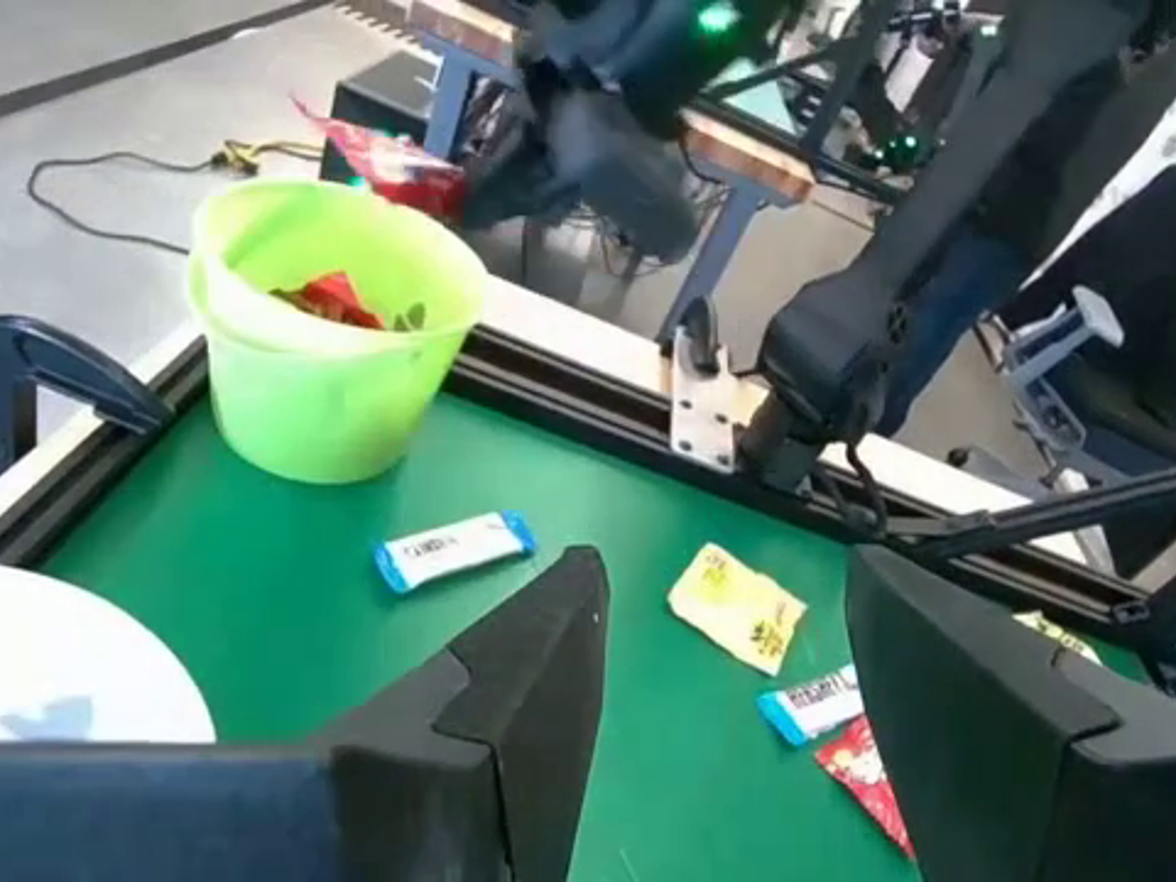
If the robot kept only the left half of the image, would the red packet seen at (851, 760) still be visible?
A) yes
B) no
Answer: B
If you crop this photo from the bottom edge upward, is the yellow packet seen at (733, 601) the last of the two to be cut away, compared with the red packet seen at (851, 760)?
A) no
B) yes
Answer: B
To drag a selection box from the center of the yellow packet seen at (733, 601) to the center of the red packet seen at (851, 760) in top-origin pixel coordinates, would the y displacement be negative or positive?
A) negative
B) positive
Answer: B
